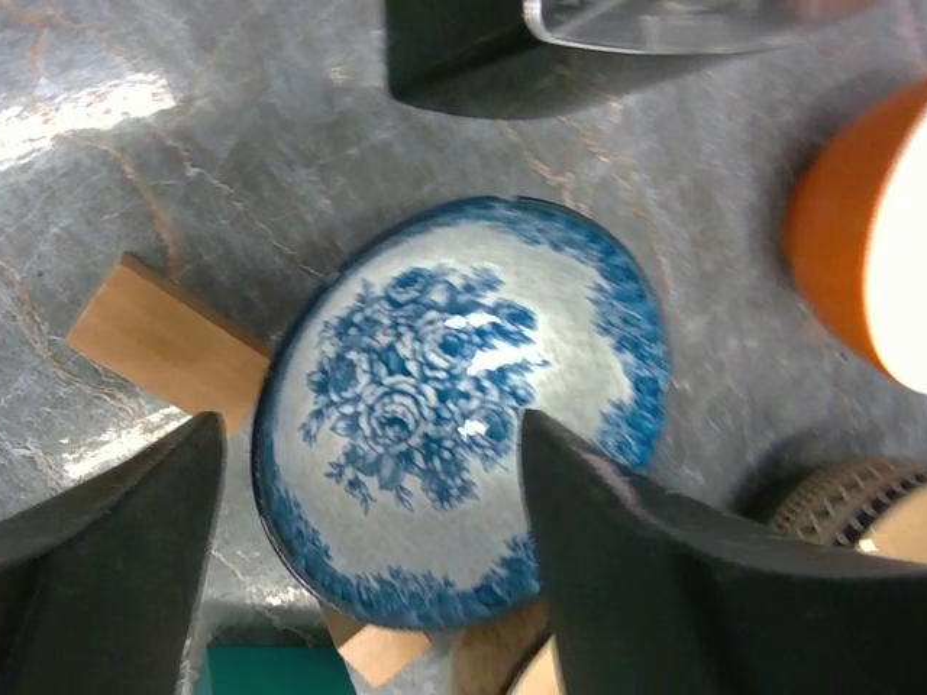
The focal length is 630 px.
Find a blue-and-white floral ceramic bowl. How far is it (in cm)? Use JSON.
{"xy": [483, 319], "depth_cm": 18.6}
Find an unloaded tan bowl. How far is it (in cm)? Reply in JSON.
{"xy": [884, 203], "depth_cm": 18.9}
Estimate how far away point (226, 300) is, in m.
0.186
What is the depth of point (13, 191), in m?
0.160
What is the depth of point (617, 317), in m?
0.175
